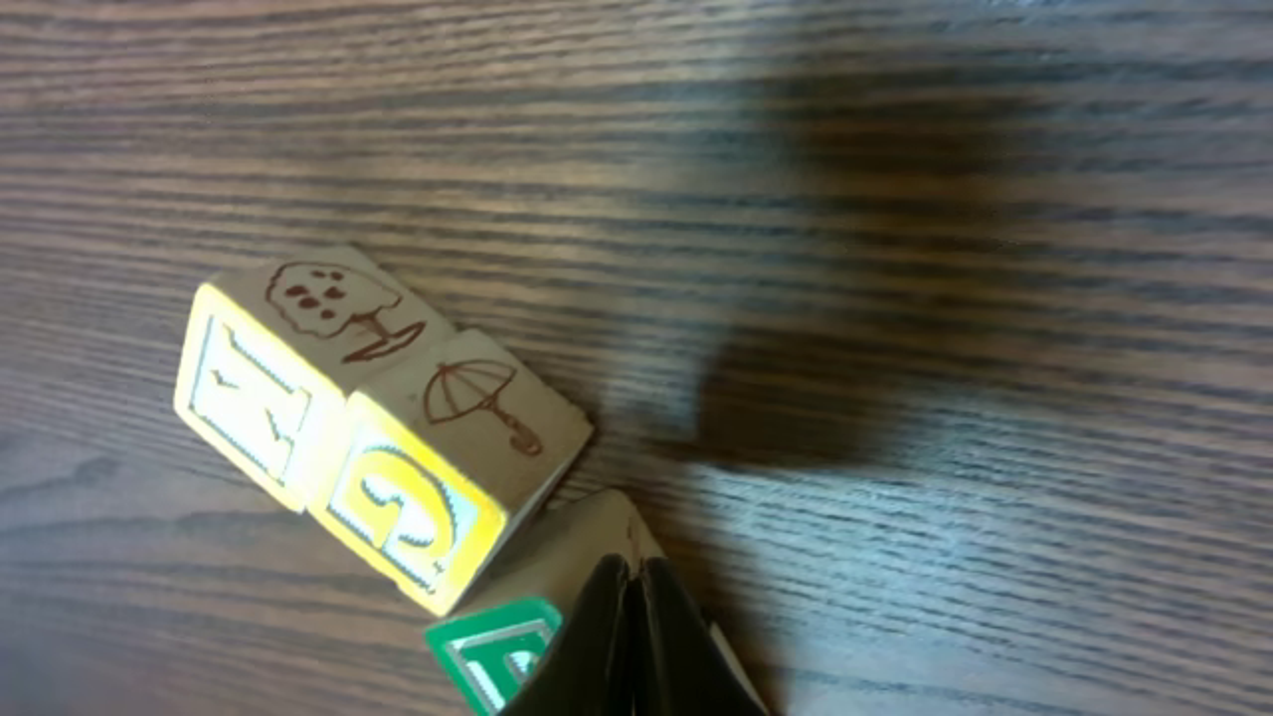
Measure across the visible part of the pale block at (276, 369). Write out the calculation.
Physical span: about 4.1 cm
Edges: (212, 445), (370, 260)
Span in pixels = sqrt((370 - 212)^2 + (445 - 260)^2) = 243 px
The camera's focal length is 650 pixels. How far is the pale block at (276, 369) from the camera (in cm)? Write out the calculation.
Depth = focal length * physical span / span in pixels = 650 * 4.1 / 243 = 11.0 cm
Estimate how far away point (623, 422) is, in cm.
11.4
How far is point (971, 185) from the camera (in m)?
0.083
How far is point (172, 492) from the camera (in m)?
0.175
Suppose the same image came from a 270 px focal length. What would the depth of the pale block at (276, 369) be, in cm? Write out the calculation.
Depth = focal length * physical span / span in pixels = 270 * 4.1 / 243 = 4.6 cm
